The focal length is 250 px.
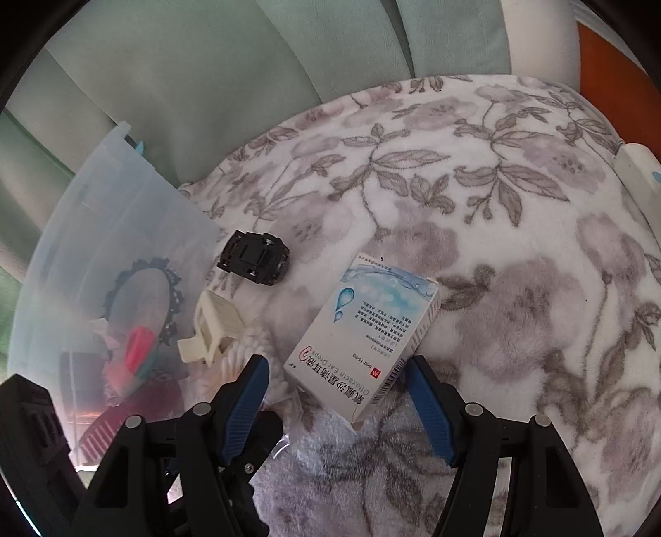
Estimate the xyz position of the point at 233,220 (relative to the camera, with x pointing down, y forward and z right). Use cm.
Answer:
(-7.6, 24.9, -10.9)

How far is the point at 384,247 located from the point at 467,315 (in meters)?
0.065

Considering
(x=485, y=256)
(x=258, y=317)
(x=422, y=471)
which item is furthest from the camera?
(x=258, y=317)

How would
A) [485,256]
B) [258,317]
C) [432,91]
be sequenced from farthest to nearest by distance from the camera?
[432,91] > [258,317] > [485,256]

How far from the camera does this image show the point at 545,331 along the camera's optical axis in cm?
9.1

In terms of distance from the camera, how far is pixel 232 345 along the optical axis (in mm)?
150

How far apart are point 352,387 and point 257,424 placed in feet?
0.179

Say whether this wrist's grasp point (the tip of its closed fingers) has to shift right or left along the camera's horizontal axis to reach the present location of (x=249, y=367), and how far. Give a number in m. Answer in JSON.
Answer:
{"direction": "left", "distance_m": 0.038}

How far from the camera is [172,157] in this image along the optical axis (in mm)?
300

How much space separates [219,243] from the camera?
0.244m

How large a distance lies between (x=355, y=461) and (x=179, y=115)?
398 mm

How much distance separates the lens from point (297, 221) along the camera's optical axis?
0.647 ft

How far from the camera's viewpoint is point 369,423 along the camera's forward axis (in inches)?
4.54

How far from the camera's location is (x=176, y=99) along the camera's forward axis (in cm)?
19.7

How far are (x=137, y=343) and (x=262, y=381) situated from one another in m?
0.133

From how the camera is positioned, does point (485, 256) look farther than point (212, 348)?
No

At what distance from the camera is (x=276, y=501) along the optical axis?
0.115 m

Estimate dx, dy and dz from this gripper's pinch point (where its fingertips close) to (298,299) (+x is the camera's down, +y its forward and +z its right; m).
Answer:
(-0.031, 0.037, -0.025)

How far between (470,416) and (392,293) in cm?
6.2

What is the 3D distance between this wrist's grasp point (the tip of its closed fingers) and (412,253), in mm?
74

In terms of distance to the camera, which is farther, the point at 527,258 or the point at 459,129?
the point at 459,129

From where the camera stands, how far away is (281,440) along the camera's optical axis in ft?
0.431

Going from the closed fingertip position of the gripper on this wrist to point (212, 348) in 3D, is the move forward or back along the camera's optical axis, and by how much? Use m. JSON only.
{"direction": "forward", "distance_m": 0.023}

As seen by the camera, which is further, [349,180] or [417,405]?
[349,180]

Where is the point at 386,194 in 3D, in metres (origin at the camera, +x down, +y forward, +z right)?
(-0.068, 0.166, 0.036)

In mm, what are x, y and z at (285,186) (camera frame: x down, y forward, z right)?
(-101, 227, -47)

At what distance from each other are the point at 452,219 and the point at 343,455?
0.482 ft
